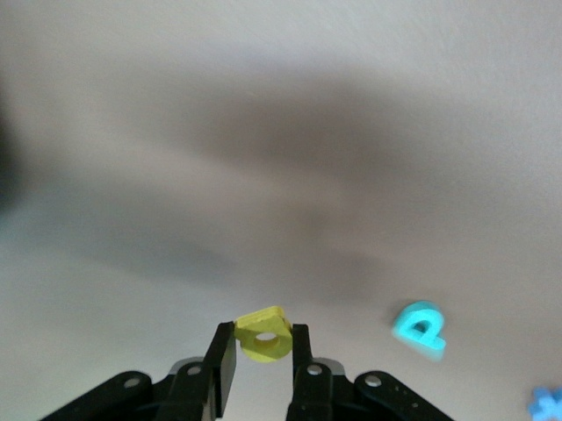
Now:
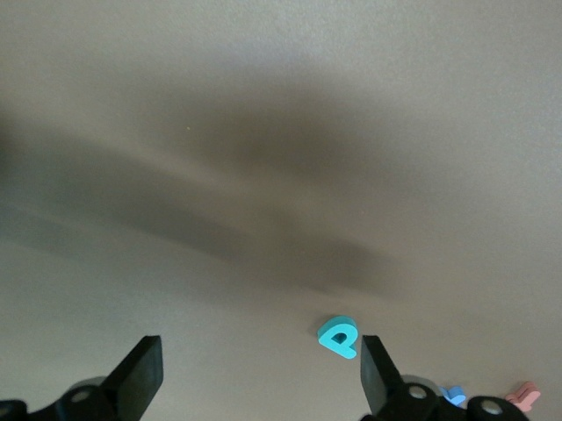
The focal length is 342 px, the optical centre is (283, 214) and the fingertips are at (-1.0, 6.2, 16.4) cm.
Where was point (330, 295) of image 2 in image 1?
[403, 277]
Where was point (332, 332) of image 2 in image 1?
[413, 320]
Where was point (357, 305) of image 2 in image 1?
[439, 287]
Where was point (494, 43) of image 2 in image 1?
out of view
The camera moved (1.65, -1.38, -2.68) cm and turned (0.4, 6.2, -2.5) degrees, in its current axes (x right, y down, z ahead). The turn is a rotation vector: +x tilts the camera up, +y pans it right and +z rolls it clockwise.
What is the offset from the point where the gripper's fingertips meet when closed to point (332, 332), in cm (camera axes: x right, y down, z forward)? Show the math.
Same point in image 1: (413, 320)
Lens distortion: small
Without the rotation = (413, 320) rotated by (-0.4, -6.2, 2.5) degrees = (368, 324)
Parallax in x = 368 - 332 = 36 px
Pixels from centre = 368 - 283 = 85 px
Depth = (focal length · move right - pixels from centre · move ahead) / parallax = (342 · 1.65 - 85 · (-2.68)) / 36 = (564.3 - (-227.8)) / 36 = 792.1 / 36 = 22.0 cm
Right of the camera = (x - centre x) · depth / focal length = (332 - 283) · 22.0 / 342 = 3.2 cm
Down from the camera = (y - centre y) · depth / focal length = (332 - 214) · 22.0 / 342 = 7.6 cm
From the fingertips = (right, down, depth) - fingertips = (3.2, 7.6, 22.0) - (-1.0, 6.2, 16.4) = (4.2, 1.4, 5.6) cm
Would closing now pinch that exact spot? no
